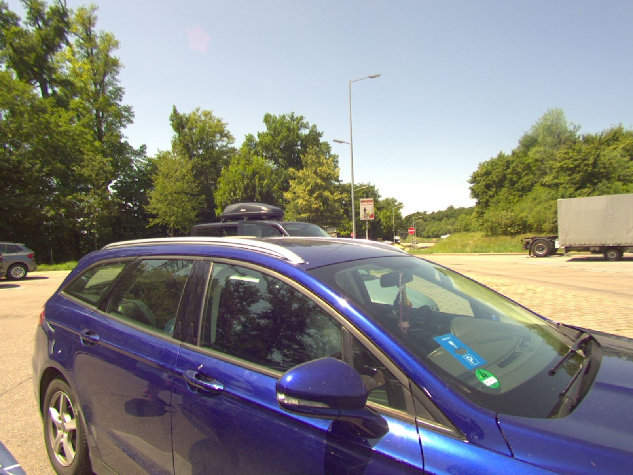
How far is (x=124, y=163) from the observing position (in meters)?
43.4

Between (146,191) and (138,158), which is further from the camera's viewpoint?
(138,158)

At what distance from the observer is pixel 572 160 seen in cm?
3751

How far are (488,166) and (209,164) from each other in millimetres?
35189

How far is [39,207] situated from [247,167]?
16.1 metres

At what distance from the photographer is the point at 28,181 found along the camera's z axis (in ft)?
90.7

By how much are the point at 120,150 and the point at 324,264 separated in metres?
38.9

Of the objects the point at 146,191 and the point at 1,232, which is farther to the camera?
the point at 146,191

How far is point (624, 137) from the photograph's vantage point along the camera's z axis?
139ft

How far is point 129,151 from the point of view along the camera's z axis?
4184cm

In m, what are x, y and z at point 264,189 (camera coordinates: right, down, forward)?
(-4.67, -4.12, 34.72)

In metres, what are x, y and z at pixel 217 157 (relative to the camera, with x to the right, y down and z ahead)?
(-12.65, -9.84, 49.35)

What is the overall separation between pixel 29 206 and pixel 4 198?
243 cm

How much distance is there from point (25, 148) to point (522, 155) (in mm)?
51631

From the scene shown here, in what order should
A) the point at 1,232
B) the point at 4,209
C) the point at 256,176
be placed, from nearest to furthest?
the point at 4,209 < the point at 1,232 < the point at 256,176

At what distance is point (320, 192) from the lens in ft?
77.4

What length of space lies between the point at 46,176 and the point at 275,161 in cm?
4889

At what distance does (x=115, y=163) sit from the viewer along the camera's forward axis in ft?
114

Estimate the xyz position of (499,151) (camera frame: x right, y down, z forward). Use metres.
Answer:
(22.16, -10.14, 49.36)

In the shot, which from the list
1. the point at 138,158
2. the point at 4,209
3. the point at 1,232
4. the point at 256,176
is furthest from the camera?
the point at 138,158

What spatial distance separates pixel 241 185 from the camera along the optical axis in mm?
34211

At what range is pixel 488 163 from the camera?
2021 inches
